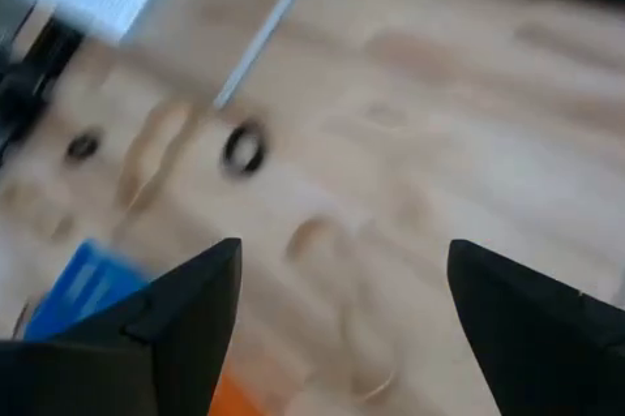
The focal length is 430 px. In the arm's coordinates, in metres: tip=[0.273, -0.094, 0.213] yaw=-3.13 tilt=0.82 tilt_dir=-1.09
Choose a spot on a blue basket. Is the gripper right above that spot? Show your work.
Blue basket: pixel (98, 281)
Spot straight below the gripper: (461, 310)
Error right in the image: about -0.344 m
Error up in the image: about 0.035 m
Image right, in the arm's axes = (cos(yaw), sin(yaw)) = (cos(-3.13), sin(-3.13)) = (-1.000, -0.012)
Image up, in the arm's axes = (-sin(yaw), cos(yaw)) = (0.012, -1.000)
Move = error right * image right + error up * image up = -0.344 * (-1.000, -0.012) + 0.035 * (0.012, -1.000) = (0.344, -0.031) m
Target = tip + move = (0.273, -0.094) + (0.344, -0.031) = (0.617, -0.125) m
Length of the move = sqrt(0.344^2 + (-0.031)^2) = 0.345 m
Lined up (within 0.02 m)? 0.345 >= 0.02, so no
